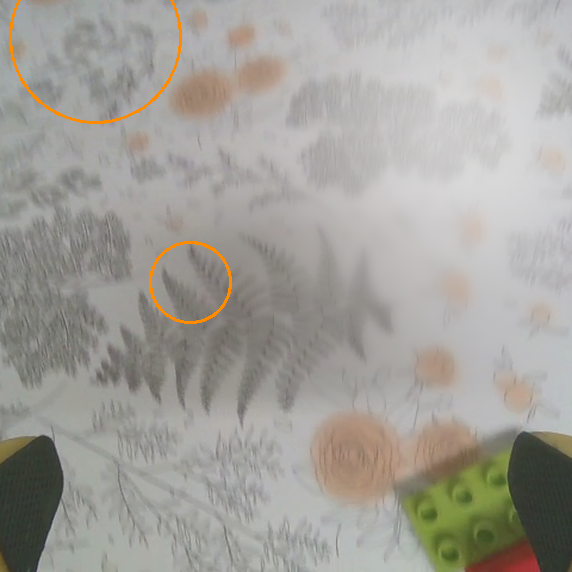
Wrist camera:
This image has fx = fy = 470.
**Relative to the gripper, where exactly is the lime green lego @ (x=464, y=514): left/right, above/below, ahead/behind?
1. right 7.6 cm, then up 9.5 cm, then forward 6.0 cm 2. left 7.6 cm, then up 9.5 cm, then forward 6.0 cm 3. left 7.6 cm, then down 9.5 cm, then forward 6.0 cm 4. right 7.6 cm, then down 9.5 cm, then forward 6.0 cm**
4

